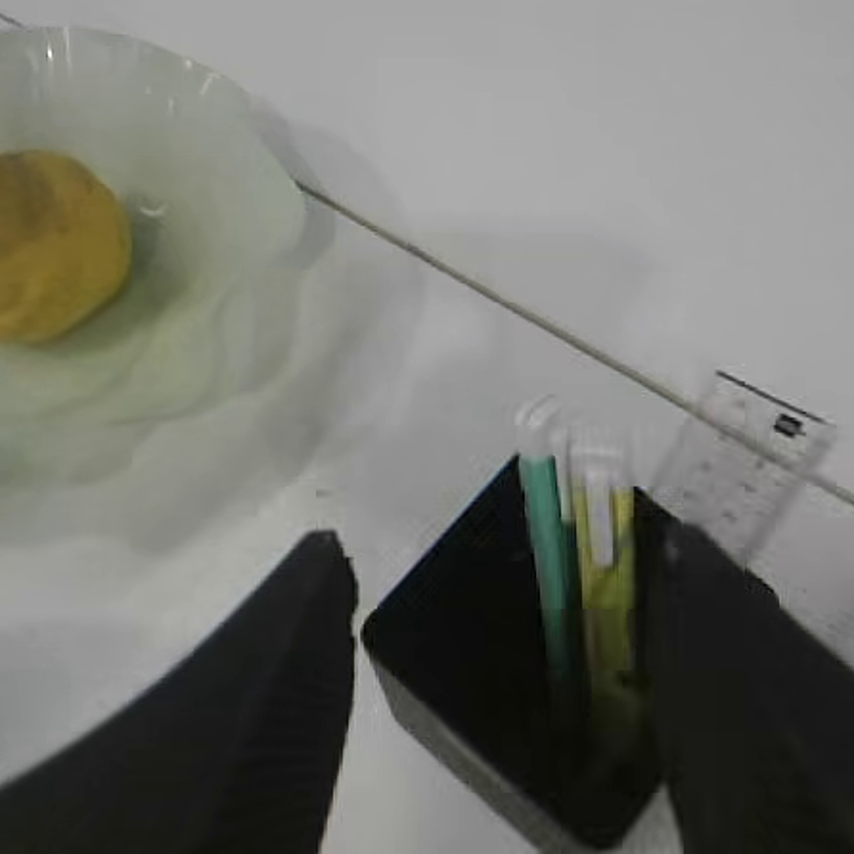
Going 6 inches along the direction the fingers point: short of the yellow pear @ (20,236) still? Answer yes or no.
yes
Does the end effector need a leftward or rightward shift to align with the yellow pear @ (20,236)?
left
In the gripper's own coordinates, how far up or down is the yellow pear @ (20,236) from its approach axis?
0.9 inches down
